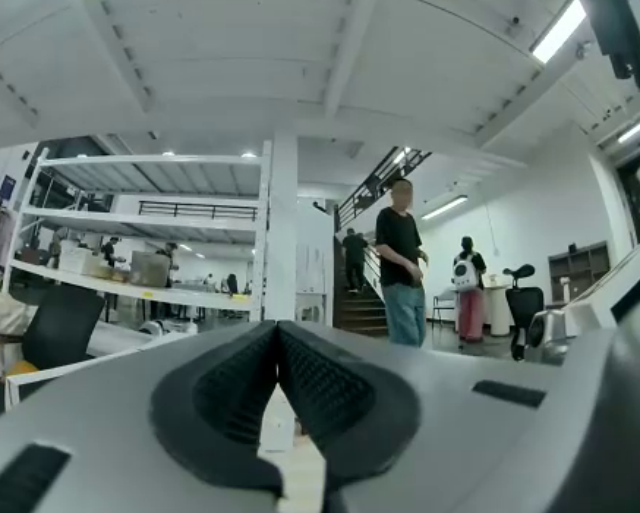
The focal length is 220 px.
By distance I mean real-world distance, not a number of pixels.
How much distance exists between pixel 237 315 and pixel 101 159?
4.31m

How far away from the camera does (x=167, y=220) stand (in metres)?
1.02

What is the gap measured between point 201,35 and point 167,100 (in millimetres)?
875

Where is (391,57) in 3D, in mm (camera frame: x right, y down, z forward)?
(675, -1557, 1365)

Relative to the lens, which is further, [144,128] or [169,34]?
[144,128]

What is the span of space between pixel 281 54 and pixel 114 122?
192.2 cm

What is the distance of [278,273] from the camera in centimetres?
154.0

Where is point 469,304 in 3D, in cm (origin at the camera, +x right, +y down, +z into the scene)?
(227.5, 77.8, 322.8)

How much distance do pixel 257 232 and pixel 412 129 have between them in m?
2.07

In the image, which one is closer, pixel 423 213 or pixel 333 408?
pixel 333 408

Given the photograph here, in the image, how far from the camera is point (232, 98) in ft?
5.52

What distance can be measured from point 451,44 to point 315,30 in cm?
111.8

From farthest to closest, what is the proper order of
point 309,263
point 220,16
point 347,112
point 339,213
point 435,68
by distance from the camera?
point 339,213 → point 309,263 → point 347,112 → point 435,68 → point 220,16

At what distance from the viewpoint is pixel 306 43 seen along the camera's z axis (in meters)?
1.21

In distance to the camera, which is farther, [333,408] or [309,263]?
[309,263]

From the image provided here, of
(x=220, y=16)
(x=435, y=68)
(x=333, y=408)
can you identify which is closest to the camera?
(x=333, y=408)

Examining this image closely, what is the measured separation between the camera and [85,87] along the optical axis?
3.279 feet

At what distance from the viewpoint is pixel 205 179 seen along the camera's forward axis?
137.6cm

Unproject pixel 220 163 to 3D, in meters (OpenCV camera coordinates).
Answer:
(-0.584, -0.547, 1.139)

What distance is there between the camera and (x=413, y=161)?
3.82 m

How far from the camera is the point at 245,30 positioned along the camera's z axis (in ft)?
3.34

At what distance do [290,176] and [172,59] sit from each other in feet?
4.85

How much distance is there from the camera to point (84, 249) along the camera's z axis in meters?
1.13
